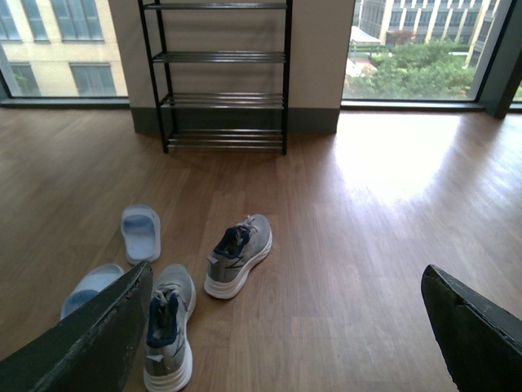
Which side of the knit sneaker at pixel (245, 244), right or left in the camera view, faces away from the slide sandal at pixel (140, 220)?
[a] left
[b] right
b
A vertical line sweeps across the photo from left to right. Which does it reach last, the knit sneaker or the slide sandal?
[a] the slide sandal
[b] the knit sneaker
b
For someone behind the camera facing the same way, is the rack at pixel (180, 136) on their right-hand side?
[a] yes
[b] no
b
